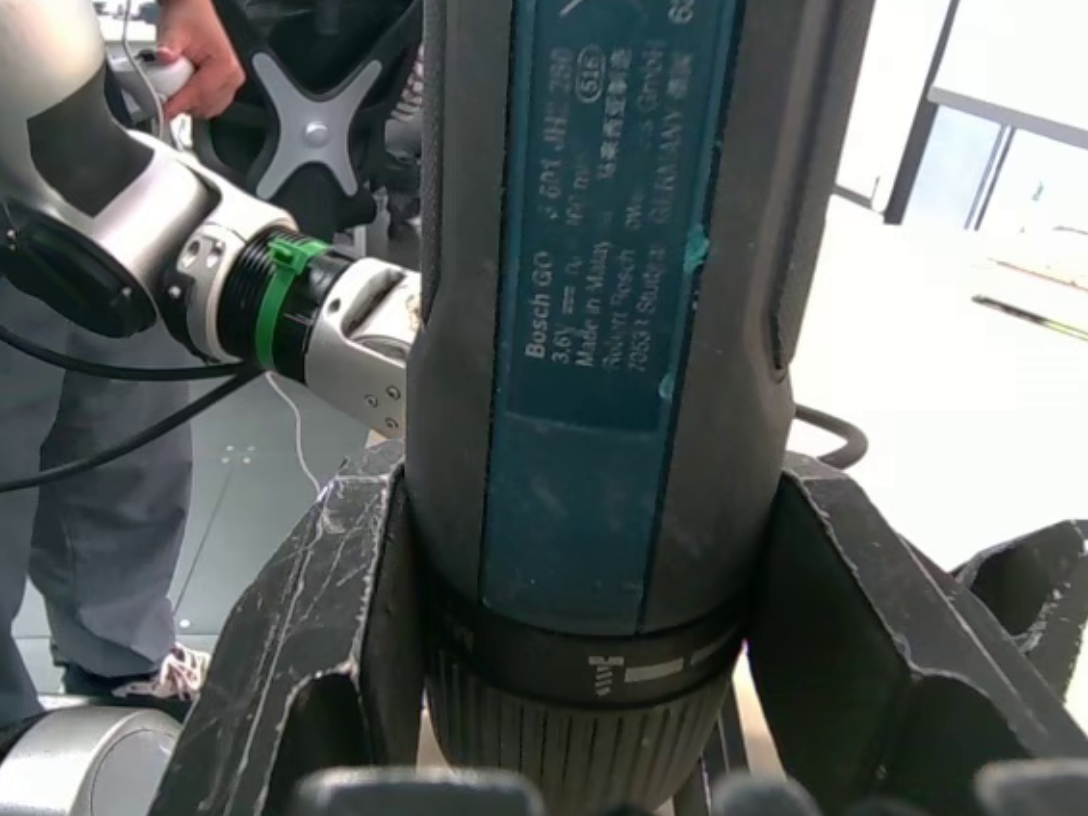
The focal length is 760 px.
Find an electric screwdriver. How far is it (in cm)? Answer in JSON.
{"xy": [642, 79], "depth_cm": 5.6}
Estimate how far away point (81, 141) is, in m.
0.263
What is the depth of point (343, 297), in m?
0.264
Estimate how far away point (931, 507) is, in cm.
33.9
